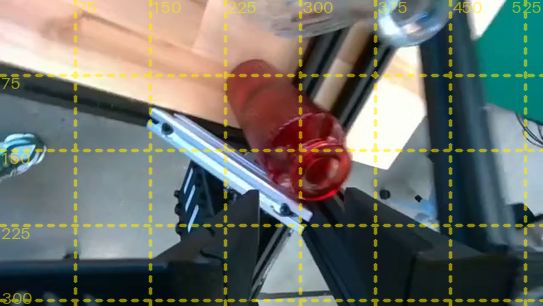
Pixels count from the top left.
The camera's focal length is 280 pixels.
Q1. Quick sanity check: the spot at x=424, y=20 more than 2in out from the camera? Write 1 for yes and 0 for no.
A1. 1

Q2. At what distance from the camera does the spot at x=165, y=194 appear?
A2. It's 50.8in away.

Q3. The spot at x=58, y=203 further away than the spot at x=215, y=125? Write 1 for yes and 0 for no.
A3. 1

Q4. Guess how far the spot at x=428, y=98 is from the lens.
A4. About 5.0in.

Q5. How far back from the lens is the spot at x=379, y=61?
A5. 10.0in, roughly.

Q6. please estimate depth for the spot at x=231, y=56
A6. Estimated at 8.9in.

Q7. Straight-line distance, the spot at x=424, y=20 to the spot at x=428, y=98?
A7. Around 1.4in, point to point.

